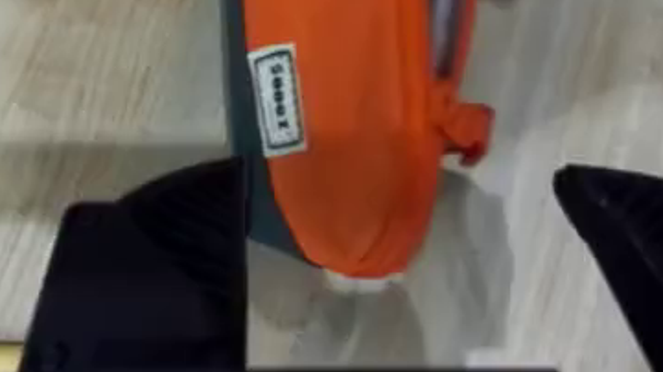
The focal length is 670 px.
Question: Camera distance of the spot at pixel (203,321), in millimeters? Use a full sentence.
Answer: The distance from the camera to the spot at pixel (203,321) is 121 millimeters.

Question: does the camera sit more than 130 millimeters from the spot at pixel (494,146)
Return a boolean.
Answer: True

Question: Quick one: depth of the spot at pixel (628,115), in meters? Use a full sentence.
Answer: The z-distance from the camera to the spot at pixel (628,115) is 0.332 meters.

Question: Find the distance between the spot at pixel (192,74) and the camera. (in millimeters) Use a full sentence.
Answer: The spot at pixel (192,74) has a depth from the camera of 264 millimeters.

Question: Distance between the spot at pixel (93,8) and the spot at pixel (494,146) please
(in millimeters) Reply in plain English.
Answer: Straight-line distance, the spot at pixel (93,8) to the spot at pixel (494,146): 182 millimeters.

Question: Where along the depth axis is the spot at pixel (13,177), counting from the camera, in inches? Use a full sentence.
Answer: The spot at pixel (13,177) appears at a camera distance of 9.5 inches.

